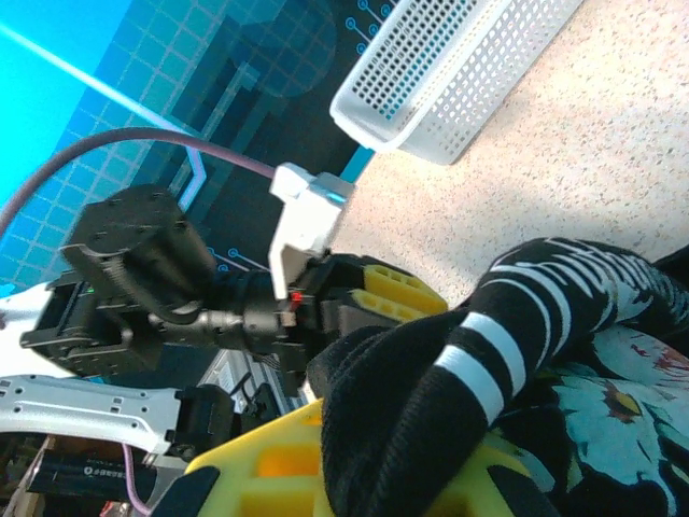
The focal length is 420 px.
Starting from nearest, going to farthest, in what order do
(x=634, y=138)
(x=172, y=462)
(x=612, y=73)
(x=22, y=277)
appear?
(x=634, y=138) < (x=612, y=73) < (x=172, y=462) < (x=22, y=277)

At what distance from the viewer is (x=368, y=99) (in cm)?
66.6

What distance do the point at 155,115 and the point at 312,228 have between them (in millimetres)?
529

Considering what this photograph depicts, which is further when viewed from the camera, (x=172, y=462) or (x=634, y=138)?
(x=172, y=462)

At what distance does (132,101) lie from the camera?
62.7 centimetres

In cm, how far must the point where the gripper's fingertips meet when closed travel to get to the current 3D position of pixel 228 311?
19.9

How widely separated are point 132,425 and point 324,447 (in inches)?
18.80

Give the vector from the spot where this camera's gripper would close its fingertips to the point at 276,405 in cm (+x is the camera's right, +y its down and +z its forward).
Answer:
(-10.2, 17.1, 51.4)

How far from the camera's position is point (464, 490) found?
58 millimetres

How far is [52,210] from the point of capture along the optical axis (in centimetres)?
64.3

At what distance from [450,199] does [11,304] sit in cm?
44.6

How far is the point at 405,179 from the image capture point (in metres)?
0.608

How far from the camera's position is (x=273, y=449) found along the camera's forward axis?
7.0cm

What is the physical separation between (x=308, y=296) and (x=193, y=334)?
94 millimetres

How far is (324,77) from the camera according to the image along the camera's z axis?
715 millimetres

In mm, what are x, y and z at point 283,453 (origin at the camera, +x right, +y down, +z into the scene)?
(-11, 32, 71)

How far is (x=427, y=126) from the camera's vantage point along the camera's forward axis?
1.538 feet

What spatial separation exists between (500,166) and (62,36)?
602 millimetres

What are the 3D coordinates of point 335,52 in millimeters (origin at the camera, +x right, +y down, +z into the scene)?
(-18, -354, 705)

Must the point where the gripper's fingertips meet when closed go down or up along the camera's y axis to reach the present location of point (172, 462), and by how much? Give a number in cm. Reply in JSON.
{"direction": "down", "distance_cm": 20.1}

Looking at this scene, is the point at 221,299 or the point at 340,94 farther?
the point at 340,94

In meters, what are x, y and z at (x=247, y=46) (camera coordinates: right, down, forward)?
(-0.155, -0.338, 0.655)

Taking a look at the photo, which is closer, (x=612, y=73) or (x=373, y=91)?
(x=612, y=73)

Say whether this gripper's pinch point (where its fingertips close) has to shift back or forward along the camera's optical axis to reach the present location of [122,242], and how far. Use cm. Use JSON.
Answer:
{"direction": "forward", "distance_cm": 13.7}

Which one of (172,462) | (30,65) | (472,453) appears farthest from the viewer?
(30,65)

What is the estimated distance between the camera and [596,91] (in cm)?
41.6

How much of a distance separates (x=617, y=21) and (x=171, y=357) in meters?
0.850
